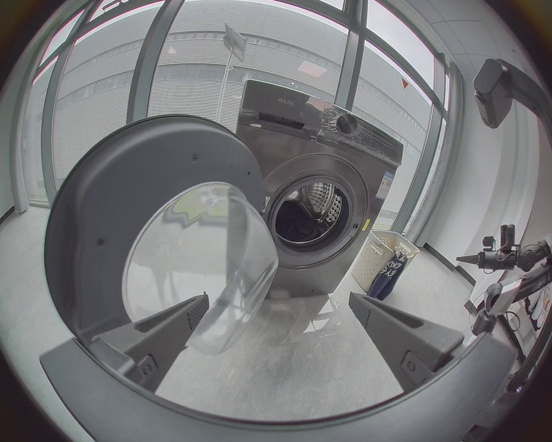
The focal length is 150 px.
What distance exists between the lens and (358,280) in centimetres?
90.3

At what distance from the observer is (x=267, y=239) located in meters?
0.30

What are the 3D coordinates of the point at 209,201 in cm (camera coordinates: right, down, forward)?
(-9.2, -2.7, 19.8)

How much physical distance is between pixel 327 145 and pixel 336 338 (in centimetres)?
79.2

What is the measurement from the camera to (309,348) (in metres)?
0.50

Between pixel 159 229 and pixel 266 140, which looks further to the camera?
pixel 266 140

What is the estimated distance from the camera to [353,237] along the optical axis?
58.7 centimetres

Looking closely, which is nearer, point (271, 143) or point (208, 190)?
point (208, 190)

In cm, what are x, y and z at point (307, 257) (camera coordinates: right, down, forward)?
(13.0, 14.8, 59.1)

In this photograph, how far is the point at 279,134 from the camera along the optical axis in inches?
13.97

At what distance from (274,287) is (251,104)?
2.244ft

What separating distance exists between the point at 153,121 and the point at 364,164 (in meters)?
0.53

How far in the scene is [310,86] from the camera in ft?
2.84

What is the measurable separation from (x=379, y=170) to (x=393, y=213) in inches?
70.28

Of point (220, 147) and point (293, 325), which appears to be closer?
point (220, 147)

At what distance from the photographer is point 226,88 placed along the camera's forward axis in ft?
2.60

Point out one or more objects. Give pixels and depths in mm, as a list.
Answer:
- open door [155, 224]: 132 mm

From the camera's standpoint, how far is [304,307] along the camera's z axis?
69.6 cm
